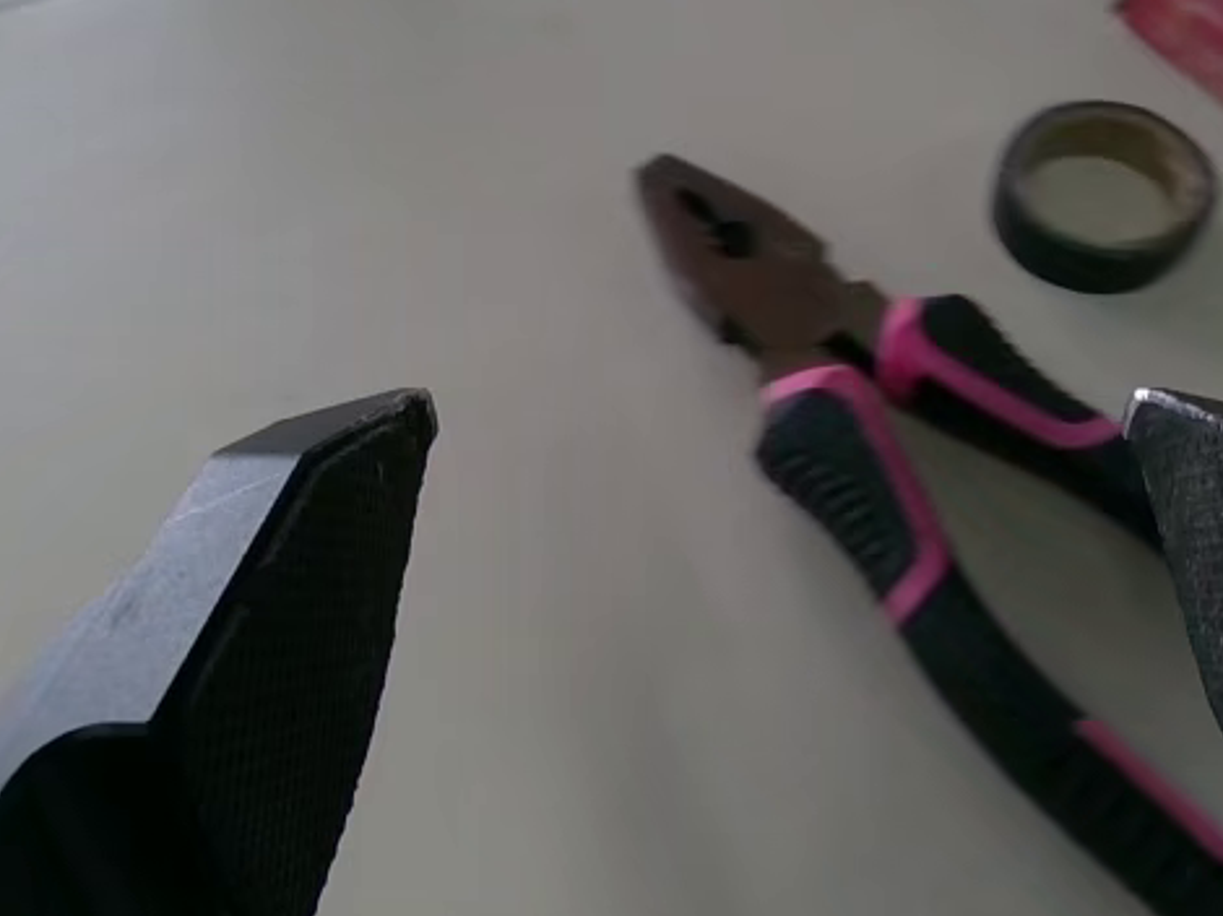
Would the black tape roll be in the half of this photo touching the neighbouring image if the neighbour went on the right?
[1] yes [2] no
[1] yes
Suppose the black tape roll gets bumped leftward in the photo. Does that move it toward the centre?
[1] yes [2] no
[1] yes
